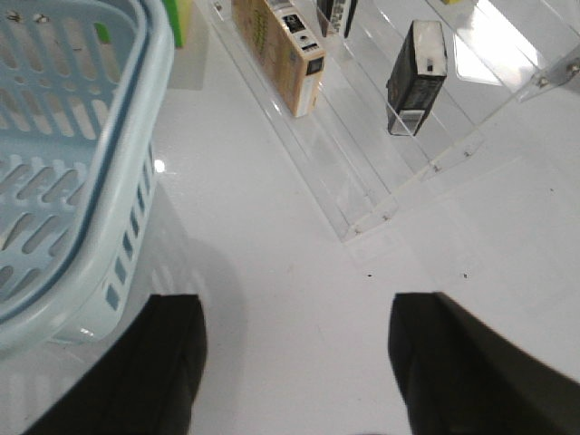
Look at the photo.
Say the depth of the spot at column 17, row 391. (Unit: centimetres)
The depth is 33.4 cm.
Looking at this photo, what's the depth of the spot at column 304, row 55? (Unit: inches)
Approximately 15.4 in.
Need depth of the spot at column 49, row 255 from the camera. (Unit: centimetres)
Roughly 37.1 cm.
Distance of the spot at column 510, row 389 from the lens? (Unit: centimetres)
Roughly 7.5 cm.
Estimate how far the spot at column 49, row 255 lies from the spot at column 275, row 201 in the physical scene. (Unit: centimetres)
That's roughly 19.8 cm.
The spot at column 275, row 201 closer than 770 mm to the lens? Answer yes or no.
Yes
